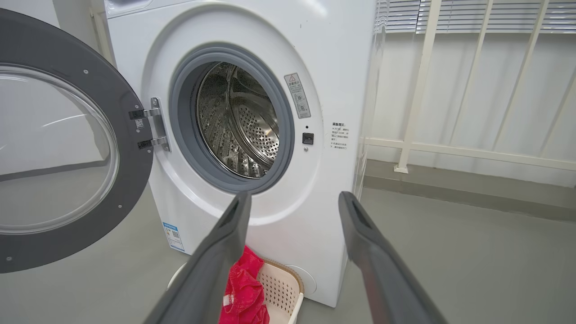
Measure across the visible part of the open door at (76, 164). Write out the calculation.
Physical span ≈ 48.5 cm
Endpoints: (76, 38), (76, 252)
Span in pixels = 252 - 38 = 214 px
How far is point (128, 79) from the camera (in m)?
0.585
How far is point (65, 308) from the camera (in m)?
0.656
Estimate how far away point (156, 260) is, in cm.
84.6
